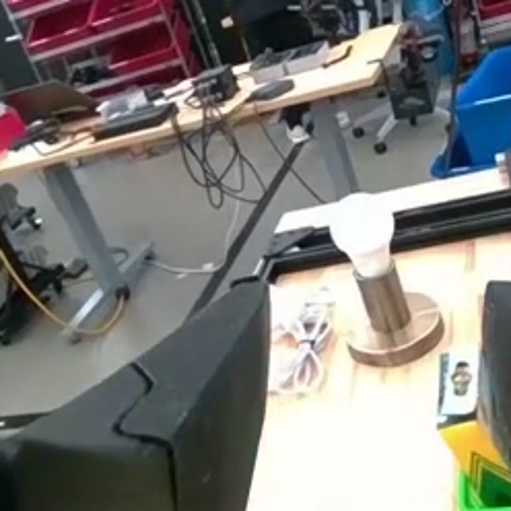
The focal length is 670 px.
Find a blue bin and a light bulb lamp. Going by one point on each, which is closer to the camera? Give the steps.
Blue bin: at (483, 130), depth ~ 196.5 cm
Light bulb lamp: at (400, 334), depth ~ 63.2 cm
Depths: 63.2 < 196.5
Closer: light bulb lamp
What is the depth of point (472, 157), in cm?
201.1
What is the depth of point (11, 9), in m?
4.737
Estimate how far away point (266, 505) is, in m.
0.518
